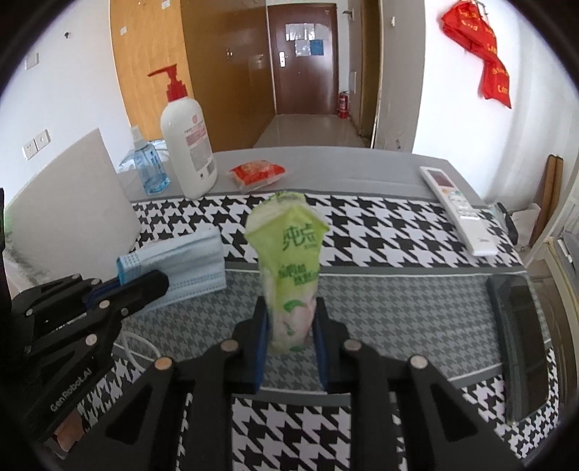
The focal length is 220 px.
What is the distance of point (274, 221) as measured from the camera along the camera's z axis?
0.330 ft

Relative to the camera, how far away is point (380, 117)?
153.5 centimetres

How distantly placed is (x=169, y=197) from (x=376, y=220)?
12.14 inches

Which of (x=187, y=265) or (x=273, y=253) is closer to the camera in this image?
(x=273, y=253)

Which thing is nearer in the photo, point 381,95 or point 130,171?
point 130,171

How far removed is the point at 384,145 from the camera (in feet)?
4.956

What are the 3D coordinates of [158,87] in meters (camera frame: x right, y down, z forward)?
(-0.820, -0.990, 0.931)

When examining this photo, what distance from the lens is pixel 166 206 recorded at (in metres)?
0.298

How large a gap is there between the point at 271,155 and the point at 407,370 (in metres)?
0.382

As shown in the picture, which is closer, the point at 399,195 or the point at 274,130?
the point at 399,195

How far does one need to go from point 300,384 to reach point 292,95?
3793 mm

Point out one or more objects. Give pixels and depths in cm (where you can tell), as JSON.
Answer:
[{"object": "white remote", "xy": [456, 210], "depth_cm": 22.3}, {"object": "dark phone", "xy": [521, 333]}, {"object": "green tissue pack", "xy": [290, 261], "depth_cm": 9.6}]

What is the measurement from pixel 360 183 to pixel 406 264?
0.483ft

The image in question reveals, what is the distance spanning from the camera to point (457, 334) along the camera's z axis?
0.466 ft

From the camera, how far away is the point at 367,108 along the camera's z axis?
208.0 centimetres

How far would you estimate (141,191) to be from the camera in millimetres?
346

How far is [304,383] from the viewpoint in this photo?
0.136m

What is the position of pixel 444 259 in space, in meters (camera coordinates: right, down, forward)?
(0.166, 0.014, 0.198)
